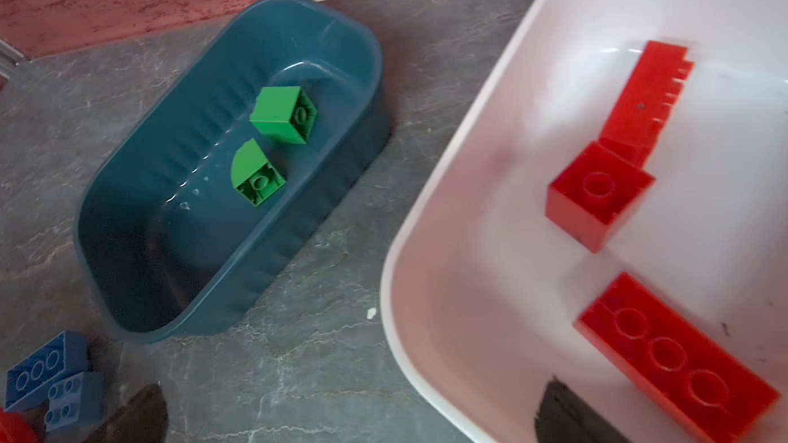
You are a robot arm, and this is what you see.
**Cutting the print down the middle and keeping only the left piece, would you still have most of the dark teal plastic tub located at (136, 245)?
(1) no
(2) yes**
(2)

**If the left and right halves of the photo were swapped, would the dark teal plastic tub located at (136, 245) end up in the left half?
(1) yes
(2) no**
(2)

